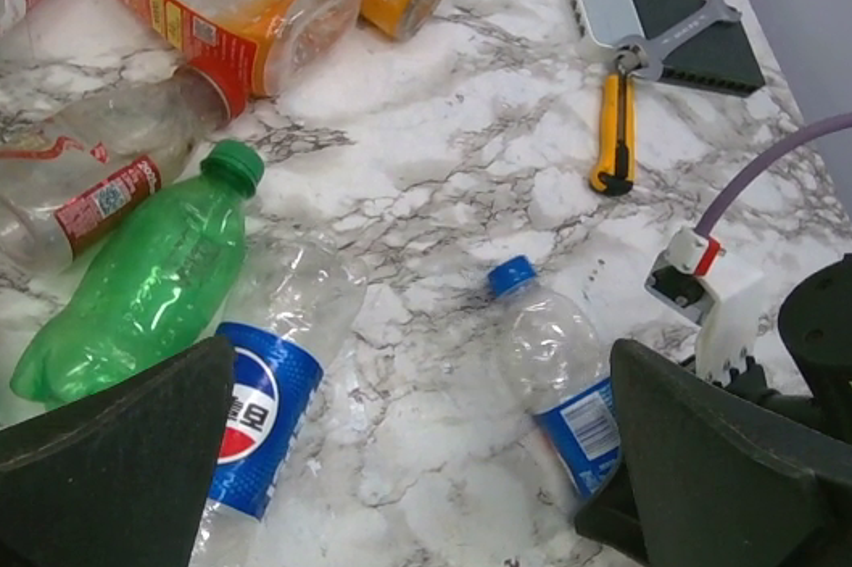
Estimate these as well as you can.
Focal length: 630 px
If you rotated the image a full 360 degrees, which side of the blue-capped Pepsi bottle at pixel (553,363) would the green bottle at pixel (160,277) be on, right or left? Answer in JSON.
Answer:
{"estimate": "left"}
Moving straight at a fixed speed, which of the green bottle at pixel (160,277) or the blue-capped Pepsi bottle at pixel (553,363) would take the camera more seconds to touch? Answer in JSON.
Answer:
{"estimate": "the blue-capped Pepsi bottle"}
Which way, right or left, should the green bottle at pixel (160,277) be pushed, as seen from the camera, to bring it to the middle of the picture? Answer in JSON.
Answer:
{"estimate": "right"}
If two balls were rolled at equal speed straight from the camera, one to the blue-capped Pepsi bottle at pixel (553,363) and one to the green bottle at pixel (160,277), which object would be hit later, the green bottle at pixel (160,277) or the blue-capped Pepsi bottle at pixel (553,363)? Answer in JSON.
Answer:
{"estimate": "the blue-capped Pepsi bottle"}
